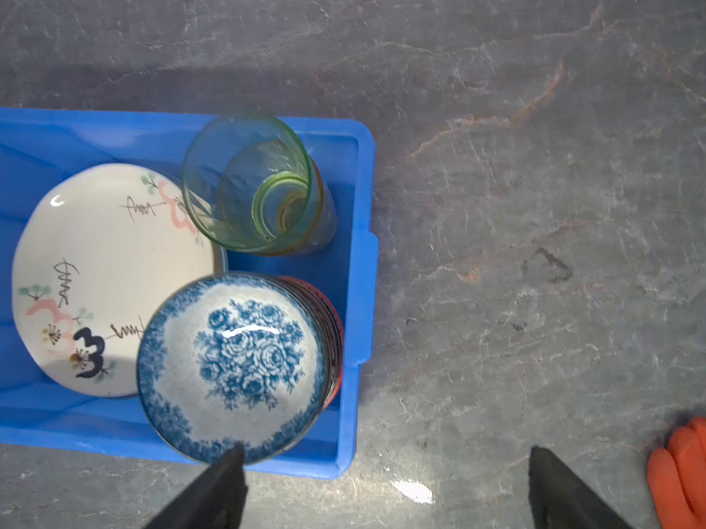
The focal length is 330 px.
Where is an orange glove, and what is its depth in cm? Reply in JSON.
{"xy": [700, 476], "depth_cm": 29.1}
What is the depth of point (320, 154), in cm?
27.7
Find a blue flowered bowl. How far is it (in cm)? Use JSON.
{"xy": [233, 367], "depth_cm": 25.2}
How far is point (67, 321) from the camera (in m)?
0.313
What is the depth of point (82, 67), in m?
0.366
